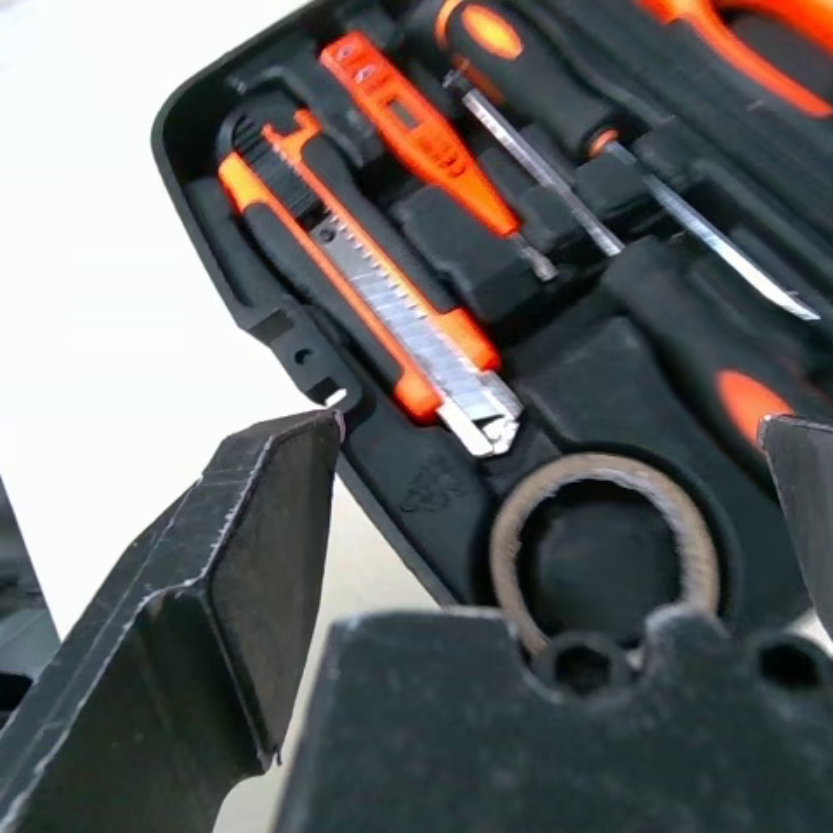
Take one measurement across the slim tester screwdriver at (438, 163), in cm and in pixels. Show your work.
True span ~ 1.7 cm
Edges: (422, 179), (462, 142)
Span in pixels = sqrt((462 - 422)**2 + (179 - 142)**2) = 54 px
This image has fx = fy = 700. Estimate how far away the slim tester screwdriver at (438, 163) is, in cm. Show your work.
Depth = focal length * true span / span in pixels = 700 * 1.7 / 54 = 22.0 cm
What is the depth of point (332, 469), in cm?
10.2
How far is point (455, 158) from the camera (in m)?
0.215
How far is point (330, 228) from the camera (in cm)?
21.1
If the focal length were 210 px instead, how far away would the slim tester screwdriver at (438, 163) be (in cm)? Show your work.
Depth = focal length * true span / span in pixels = 210 * 1.7 / 54 = 6.6 cm
